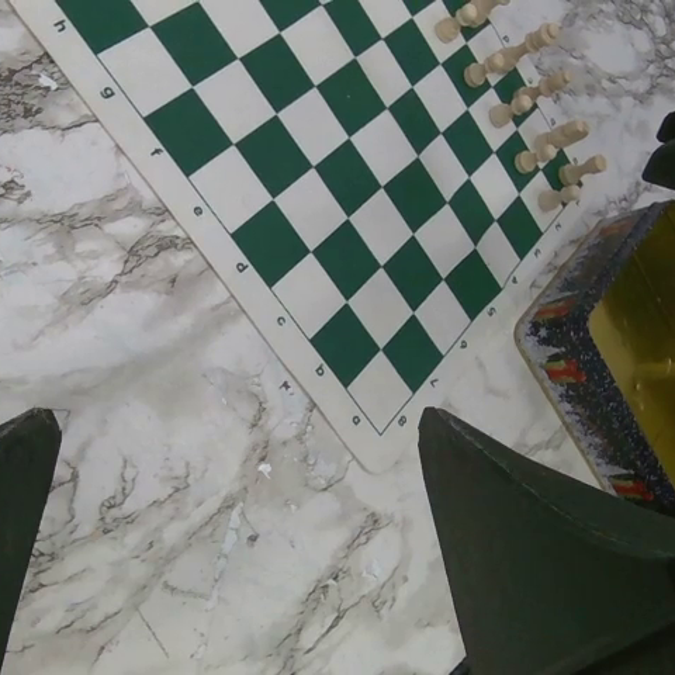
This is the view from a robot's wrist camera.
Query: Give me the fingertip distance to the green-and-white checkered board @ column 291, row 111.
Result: 26.4 cm
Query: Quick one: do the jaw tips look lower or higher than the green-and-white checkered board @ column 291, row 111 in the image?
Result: lower
